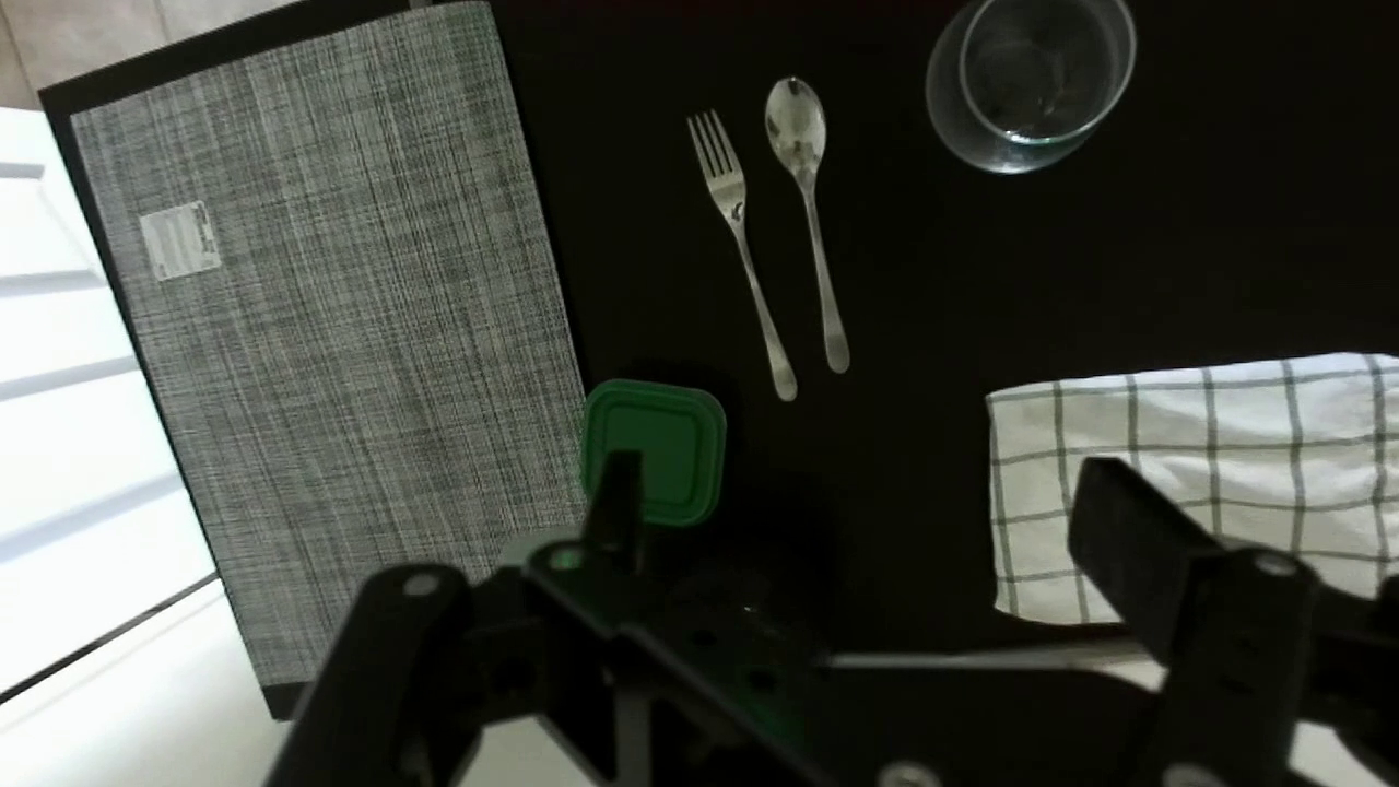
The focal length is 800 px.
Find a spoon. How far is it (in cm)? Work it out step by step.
Location: (794, 105)
Opposite edges: (785, 79), (849, 363)
Span in the image = √((849 − 785)² + (363 − 79)²) = 291 px
Real span ≈ 17.0 cm
Depth = focal length × real span / span in the image = 800 × 17.0 / 291 = 46.7 cm
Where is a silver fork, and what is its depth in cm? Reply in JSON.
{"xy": [721, 167], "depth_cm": 48.0}
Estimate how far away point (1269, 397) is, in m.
0.437
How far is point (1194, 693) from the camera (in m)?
0.082
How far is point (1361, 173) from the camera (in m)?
0.417
